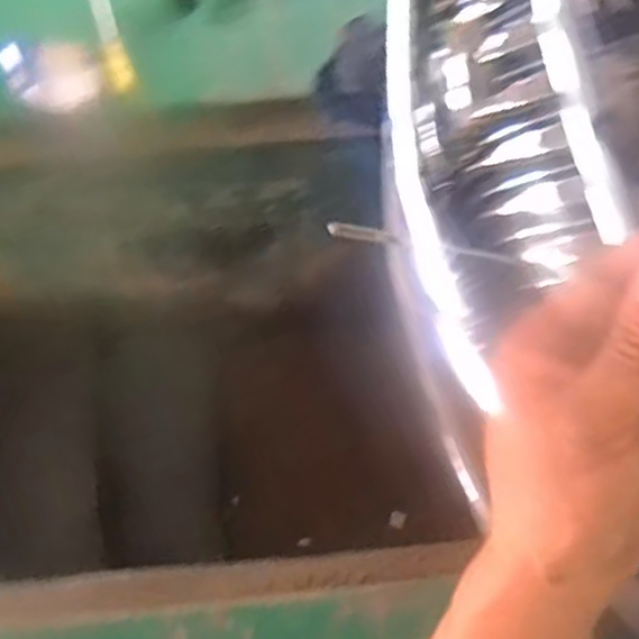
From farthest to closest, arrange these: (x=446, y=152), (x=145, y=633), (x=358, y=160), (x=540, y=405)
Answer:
(x=358, y=160) > (x=145, y=633) > (x=446, y=152) > (x=540, y=405)

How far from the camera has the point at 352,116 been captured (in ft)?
5.12

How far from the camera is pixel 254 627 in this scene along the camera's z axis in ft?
4.36

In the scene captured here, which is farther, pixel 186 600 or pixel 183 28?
pixel 183 28

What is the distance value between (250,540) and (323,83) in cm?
145.2

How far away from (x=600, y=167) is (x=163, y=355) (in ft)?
5.87

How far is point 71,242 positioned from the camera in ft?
6.83

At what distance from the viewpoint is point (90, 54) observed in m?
1.60

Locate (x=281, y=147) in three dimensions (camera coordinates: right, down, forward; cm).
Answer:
(-7.0, -32.4, 163.2)

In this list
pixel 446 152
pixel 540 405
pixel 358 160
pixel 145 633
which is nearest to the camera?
pixel 540 405

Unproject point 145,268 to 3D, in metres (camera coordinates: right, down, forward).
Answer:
(-0.443, -0.124, 2.180)

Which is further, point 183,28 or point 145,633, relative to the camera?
point 183,28

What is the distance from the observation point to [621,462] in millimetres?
259

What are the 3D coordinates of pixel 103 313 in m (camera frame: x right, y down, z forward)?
(-0.567, -0.009, 2.245)

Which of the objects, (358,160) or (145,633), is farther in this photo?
(358,160)

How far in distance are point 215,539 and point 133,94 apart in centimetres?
137.2

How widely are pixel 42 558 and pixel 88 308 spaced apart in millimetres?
670

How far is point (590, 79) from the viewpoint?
0.72 metres

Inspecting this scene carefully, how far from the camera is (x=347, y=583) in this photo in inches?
53.99

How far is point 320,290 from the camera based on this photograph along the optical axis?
2360mm

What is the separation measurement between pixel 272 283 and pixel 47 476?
796 mm

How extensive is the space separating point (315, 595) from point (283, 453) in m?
1.18

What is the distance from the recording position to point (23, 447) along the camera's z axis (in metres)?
2.24
